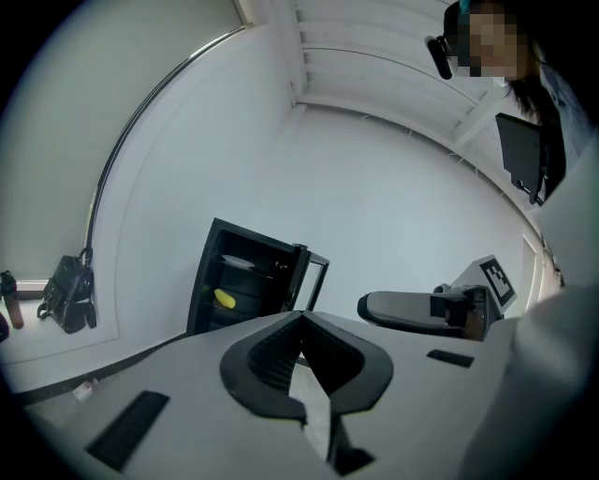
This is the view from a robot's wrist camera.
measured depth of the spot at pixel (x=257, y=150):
1146 mm.
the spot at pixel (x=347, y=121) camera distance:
1328 mm.
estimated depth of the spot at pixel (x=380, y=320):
111 mm.
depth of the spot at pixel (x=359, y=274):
1160 mm.
